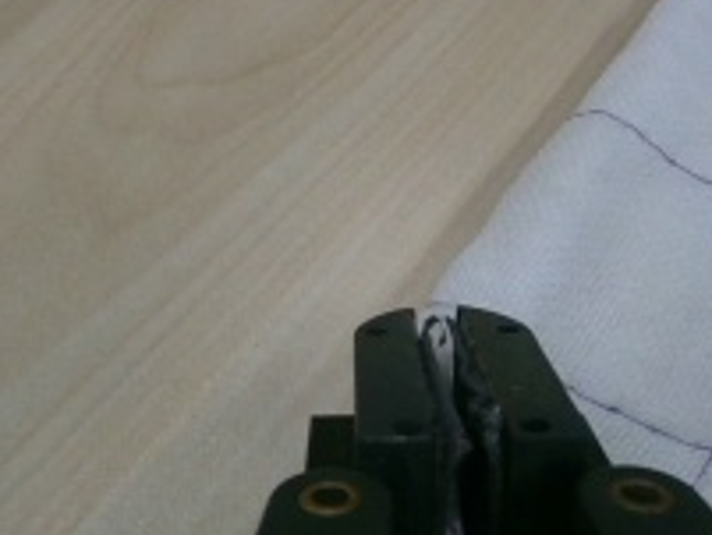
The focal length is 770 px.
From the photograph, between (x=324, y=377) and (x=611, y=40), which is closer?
(x=324, y=377)

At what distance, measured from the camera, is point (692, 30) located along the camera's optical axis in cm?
16.1

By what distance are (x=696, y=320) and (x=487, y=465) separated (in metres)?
0.069

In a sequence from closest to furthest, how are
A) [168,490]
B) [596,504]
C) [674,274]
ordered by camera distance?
[596,504] < [168,490] < [674,274]

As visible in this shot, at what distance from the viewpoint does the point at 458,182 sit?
142 mm

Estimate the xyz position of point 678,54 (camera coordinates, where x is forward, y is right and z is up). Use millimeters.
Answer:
(158, 66, 43)

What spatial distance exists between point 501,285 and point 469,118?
0.119ft

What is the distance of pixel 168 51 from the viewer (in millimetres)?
154

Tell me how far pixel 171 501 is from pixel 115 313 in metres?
0.033

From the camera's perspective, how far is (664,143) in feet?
0.483

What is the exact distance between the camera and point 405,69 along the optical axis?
0.506 feet

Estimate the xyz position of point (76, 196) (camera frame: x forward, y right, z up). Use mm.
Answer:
(137, -49, 12)

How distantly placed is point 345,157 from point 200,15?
45mm

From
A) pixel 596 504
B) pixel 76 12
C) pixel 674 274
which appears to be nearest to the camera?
pixel 596 504

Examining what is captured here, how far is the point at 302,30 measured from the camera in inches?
6.22

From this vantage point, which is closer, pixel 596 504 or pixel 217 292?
pixel 596 504

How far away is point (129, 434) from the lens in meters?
0.117

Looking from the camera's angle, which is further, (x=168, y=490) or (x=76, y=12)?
(x=76, y=12)

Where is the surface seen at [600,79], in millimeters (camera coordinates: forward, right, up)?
(155, 49, 37)

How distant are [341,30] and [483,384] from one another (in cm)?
9.8

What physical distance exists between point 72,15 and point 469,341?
0.112m

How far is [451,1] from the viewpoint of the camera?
6.42 inches

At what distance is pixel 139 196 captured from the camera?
5.43 inches
